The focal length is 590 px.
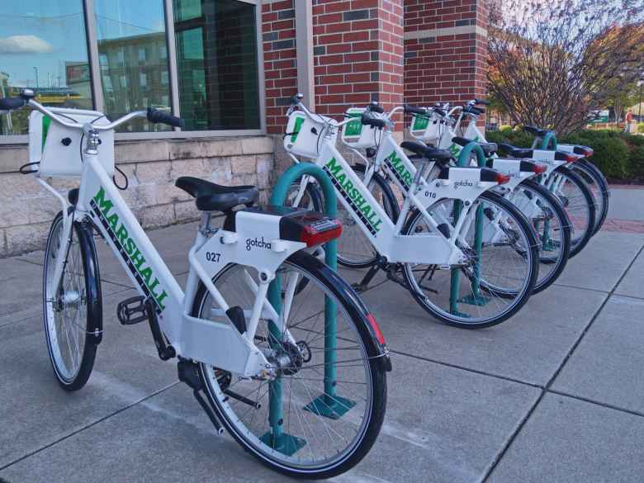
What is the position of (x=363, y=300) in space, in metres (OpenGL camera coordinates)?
(0.29, -0.41, -4.14)

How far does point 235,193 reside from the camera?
82.0 inches

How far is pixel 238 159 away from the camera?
6758 mm

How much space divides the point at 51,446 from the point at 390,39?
17.2 ft

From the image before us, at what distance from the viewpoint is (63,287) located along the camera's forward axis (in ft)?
9.45

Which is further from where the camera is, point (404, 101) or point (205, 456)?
point (404, 101)

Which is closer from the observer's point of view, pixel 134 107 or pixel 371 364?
pixel 371 364

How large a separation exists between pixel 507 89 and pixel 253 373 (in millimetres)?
10754

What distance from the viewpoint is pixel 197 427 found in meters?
2.53

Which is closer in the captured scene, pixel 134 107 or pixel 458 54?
pixel 134 107

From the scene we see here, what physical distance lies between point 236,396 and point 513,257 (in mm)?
2449

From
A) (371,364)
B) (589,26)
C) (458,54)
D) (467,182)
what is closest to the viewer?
(371,364)

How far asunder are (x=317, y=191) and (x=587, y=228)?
2.30 metres

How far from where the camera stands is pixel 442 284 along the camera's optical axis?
4.50 m

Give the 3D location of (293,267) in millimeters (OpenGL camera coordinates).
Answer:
(-99, -92, -2061)

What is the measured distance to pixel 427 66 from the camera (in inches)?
346

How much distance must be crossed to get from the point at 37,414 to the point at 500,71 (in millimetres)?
10652

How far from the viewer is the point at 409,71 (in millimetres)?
9055

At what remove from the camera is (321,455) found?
232cm

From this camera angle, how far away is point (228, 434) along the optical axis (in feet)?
8.16

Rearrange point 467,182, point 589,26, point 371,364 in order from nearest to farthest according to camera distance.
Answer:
point 371,364
point 467,182
point 589,26

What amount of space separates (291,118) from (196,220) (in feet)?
9.12

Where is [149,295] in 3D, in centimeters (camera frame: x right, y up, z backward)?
(-71, -22, -242)
